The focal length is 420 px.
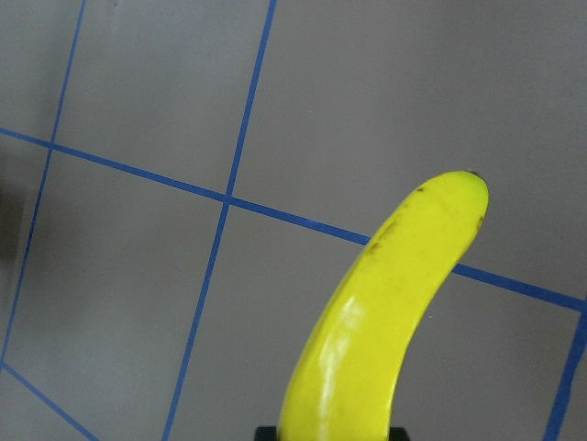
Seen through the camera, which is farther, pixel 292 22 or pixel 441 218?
pixel 292 22

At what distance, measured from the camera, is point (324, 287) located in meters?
0.46

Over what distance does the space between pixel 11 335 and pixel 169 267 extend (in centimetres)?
36.8

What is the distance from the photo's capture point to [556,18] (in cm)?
38.3

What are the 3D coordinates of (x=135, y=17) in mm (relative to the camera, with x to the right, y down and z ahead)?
(-242, -307, 645)

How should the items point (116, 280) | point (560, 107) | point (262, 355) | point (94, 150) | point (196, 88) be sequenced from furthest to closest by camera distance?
1. point (94, 150)
2. point (116, 280)
3. point (196, 88)
4. point (262, 355)
5. point (560, 107)

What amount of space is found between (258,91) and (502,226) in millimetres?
320

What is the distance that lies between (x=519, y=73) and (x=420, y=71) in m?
0.09

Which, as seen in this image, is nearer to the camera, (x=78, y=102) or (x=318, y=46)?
(x=318, y=46)

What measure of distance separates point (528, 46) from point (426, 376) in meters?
0.33

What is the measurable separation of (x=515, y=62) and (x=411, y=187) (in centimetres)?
14.9

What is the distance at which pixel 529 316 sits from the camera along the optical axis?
1.224ft

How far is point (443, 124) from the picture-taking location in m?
0.42

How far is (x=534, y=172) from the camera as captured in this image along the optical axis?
38.1 cm

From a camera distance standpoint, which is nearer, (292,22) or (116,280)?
(292,22)

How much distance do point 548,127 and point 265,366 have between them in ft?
1.24

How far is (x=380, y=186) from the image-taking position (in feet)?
1.46

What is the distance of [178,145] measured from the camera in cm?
58.1

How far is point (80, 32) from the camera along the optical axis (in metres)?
0.70

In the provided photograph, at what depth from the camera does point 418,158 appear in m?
0.43

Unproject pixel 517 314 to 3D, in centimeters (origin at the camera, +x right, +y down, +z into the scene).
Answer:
(20.0, 8.5, 37.7)

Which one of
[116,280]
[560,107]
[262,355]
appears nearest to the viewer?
[560,107]

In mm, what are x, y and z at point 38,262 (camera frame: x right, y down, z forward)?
(-424, 72, 700)
